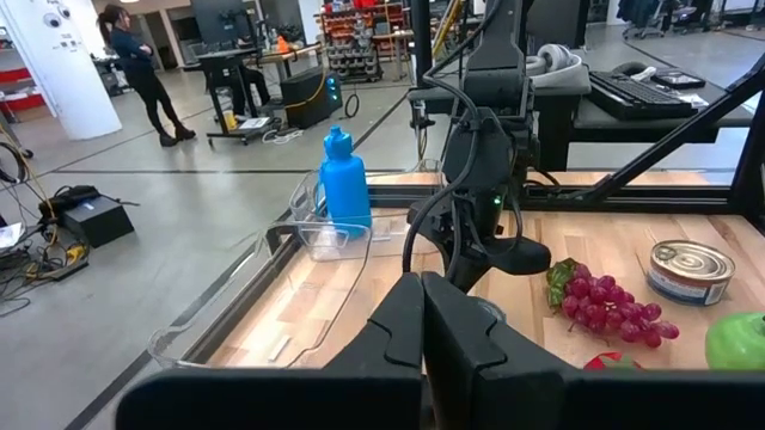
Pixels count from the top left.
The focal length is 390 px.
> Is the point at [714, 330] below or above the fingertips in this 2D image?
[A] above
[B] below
B
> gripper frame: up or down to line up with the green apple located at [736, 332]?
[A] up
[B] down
B
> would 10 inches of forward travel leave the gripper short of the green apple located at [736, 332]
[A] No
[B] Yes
A
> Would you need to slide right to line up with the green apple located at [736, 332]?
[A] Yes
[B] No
A
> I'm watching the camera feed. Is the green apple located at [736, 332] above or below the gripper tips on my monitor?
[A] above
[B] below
B
